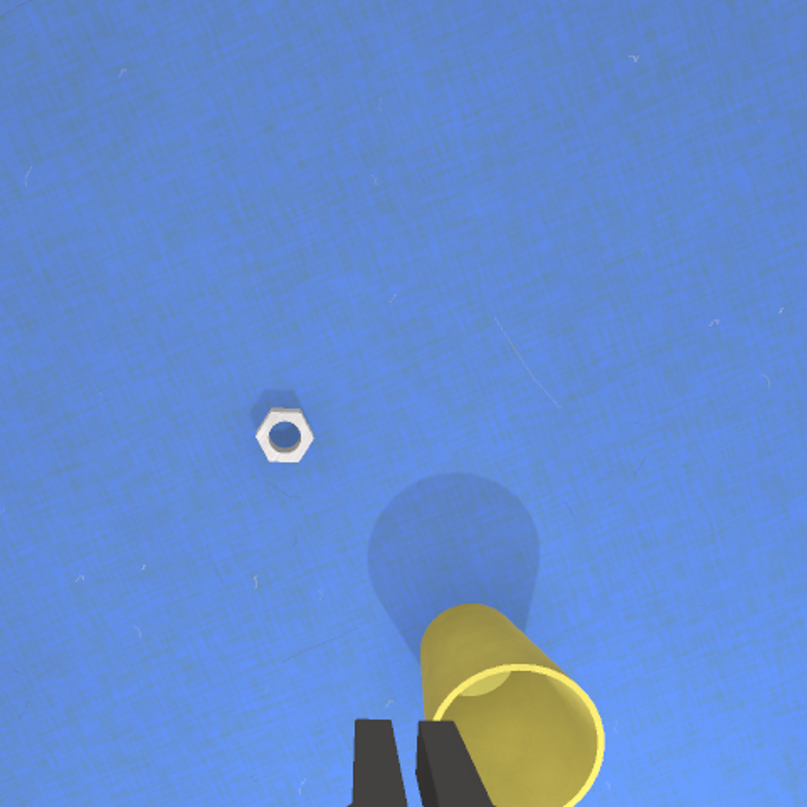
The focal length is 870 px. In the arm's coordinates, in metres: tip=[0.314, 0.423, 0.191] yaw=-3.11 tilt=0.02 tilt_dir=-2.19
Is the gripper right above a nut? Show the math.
Nut: at (291, 451)
Where the gripper would land: (330, 444)
Error right in the picture ≈ -0.020 m
Error up in the picture ≈ -0.001 m
Picture right, in the arm's axes = (cos(yaw), sin(yaw)) = (cos(-3.11), sin(-3.11)) = (-1.000, -0.032)
Picture up, in the arm's axes = (-sin(yaw), cos(yaw)) = (0.032, -1.000)
Move = error right * picture right + error up * picture up = -0.020 * (-1.000, -0.032) + (-0.001) * (0.032, -1.000) = (0.020, 0.002) m
Goal = tip + move = (0.314, 0.423) + (0.020, 0.002) = (0.334, 0.425) m
Distance to move = sqrt(0.020^2 + 0.002^2) = 0.02010 m
Lined up (within 0.02 m)? 0.02010 >= 0.02, so no
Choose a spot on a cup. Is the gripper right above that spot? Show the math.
Cup: at (510, 712)
Where the gripper would land: (330, 444)
Error right in the picture ≈ 0.097 m
Error up in the picture ≈ -0.135 m
Picture right, in the arm's axes = (cos(yaw), sin(yaw)) = (cos(-3.11), sin(-3.11)) = (-1.000, -0.032)
Picture up, in the arm's axes = (-sin(yaw), cos(yaw)) = (0.032, -1.000)
Move = error right * picture right + error up * picture up = 0.097 * (-1.000, -0.032) + (-0.135) * (0.032, -1.000) = (-0.101, 0.132) m
Goal = tip + move = (0.314, 0.423) + (-0.101, 0.132) = (0.213, 0.555) m
Distance to move = sqrt((-0.101)^2 + 0.132^2) = 0.166 m
Lined up (within 0.02 m)? 0.166 >= 0.02, so no
